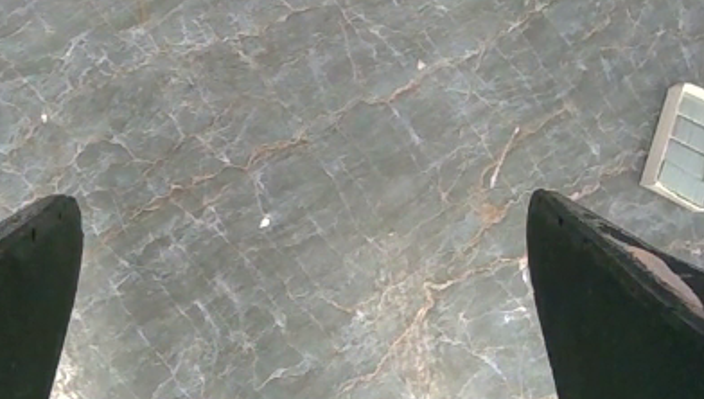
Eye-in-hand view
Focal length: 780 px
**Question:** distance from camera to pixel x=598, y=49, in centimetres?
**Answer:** 39.4 centimetres.

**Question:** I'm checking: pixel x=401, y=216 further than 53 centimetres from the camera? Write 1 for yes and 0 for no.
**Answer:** 0

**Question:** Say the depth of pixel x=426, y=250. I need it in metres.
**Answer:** 0.362 metres.

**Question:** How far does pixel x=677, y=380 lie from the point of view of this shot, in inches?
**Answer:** 3.7 inches.

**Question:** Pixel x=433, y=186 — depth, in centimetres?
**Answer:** 36.6 centimetres.

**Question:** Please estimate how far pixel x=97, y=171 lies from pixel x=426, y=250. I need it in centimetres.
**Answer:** 15.1 centimetres.

